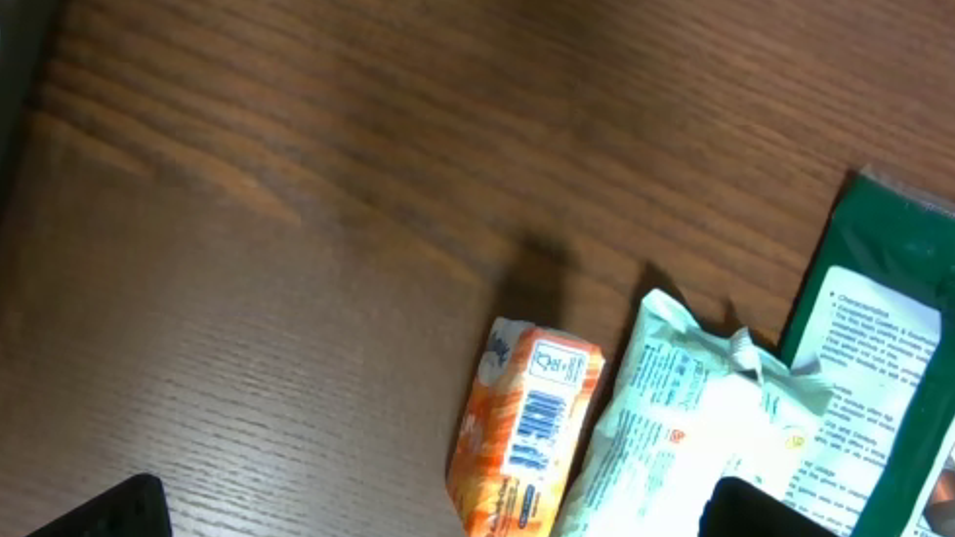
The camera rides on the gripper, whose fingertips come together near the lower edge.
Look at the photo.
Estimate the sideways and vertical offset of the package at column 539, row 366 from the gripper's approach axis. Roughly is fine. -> Move the gripper 4cm to the right and 4cm down.
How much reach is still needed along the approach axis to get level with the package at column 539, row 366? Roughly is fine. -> The package at column 539, row 366: 10cm.
